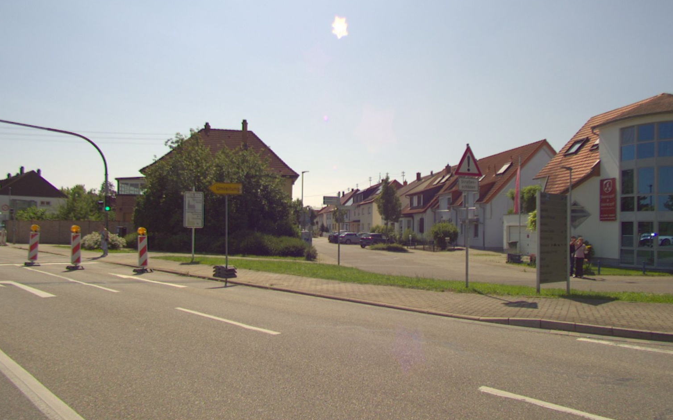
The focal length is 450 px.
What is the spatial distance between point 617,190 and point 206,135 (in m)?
36.6

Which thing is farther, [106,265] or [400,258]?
[400,258]

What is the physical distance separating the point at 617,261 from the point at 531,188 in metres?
8.96

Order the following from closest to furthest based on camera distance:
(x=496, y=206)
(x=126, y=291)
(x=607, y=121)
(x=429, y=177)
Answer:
(x=126, y=291), (x=607, y=121), (x=496, y=206), (x=429, y=177)

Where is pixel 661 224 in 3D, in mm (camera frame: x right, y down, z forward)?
(17218, 773, 23497)

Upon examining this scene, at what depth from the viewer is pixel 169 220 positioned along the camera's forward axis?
31472 millimetres

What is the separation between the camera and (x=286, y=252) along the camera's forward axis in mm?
26968

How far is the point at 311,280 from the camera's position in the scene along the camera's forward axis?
13.6m

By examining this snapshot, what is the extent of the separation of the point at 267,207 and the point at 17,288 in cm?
2048

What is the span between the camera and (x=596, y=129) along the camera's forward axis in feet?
86.9

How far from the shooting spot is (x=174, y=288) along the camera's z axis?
1161 cm

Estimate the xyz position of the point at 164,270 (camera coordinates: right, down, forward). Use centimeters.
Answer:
(-656, 226, 1705)

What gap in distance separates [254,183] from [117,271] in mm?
16349

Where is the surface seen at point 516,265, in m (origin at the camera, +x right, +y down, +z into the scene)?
(10.70, 3.23, 26.35)

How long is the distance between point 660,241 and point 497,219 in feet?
54.6

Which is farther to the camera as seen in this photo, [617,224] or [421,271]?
[617,224]

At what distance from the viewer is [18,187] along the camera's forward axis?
72.9 metres

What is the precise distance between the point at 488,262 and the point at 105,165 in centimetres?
2423

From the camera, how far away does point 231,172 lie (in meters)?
30.8

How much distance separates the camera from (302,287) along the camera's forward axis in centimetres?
1194

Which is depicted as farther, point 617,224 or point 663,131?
point 617,224

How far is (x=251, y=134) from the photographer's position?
155 feet

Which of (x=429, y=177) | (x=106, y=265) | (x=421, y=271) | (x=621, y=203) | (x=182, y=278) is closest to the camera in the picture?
(x=182, y=278)
